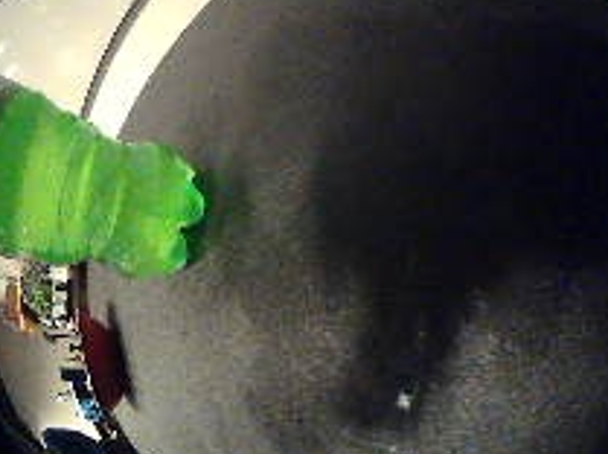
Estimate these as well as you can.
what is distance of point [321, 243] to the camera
Somewhere near 7.4 cm.

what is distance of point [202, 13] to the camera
Somewhere near 29.9 cm.

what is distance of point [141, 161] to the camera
Somewhere near 8.1 cm.

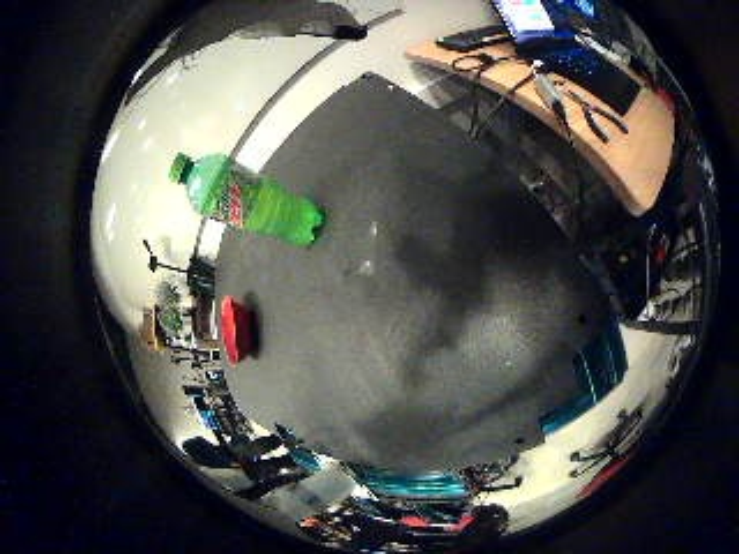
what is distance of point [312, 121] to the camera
Somewhere near 46.3 cm.

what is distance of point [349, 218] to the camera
Somewhere near 23.7 cm.

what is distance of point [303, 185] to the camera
Somewhere near 33.3 cm.

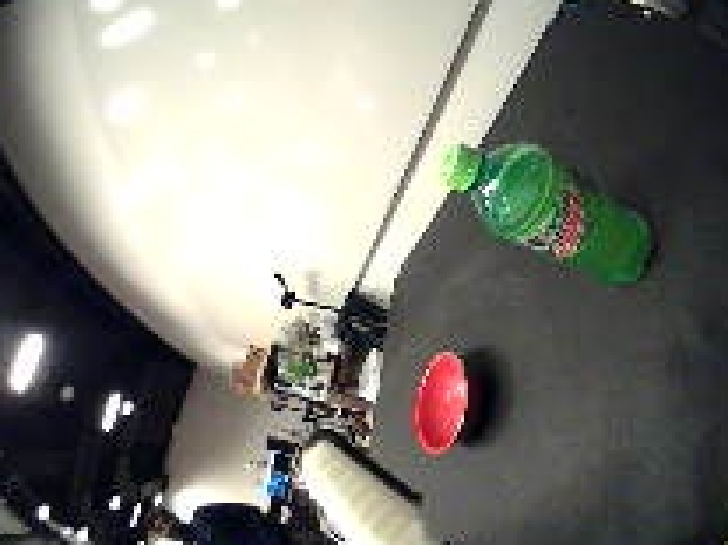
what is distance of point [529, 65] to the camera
Somewhere near 44.1 cm.

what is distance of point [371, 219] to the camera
Somewhere near 100.4 cm.

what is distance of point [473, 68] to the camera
Somewhere near 51.4 cm.

